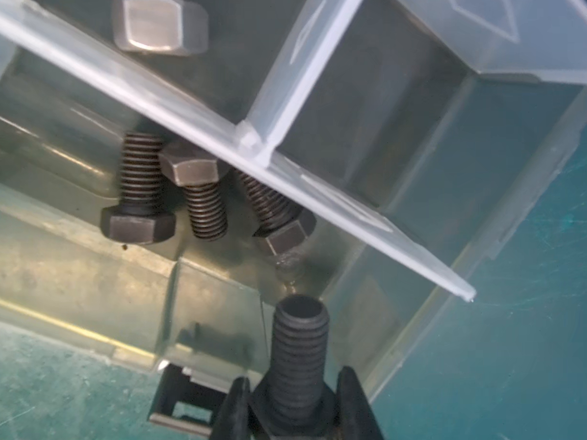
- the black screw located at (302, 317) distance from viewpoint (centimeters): 7.4
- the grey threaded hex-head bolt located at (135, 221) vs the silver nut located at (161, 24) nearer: silver nut
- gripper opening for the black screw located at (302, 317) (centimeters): 1.3
